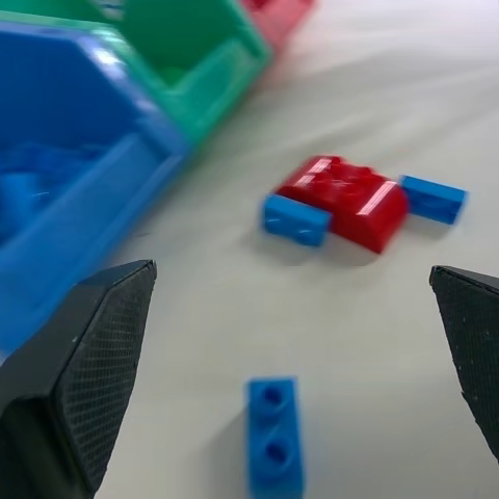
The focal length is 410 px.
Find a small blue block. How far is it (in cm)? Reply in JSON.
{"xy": [289, 218], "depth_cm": 19.1}
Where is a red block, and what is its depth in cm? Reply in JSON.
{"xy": [367, 205], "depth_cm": 18.5}
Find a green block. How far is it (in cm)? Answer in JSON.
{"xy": [201, 68], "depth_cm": 22.6}
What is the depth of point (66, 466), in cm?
6.1
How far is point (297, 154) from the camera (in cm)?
24.0
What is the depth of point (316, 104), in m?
0.281
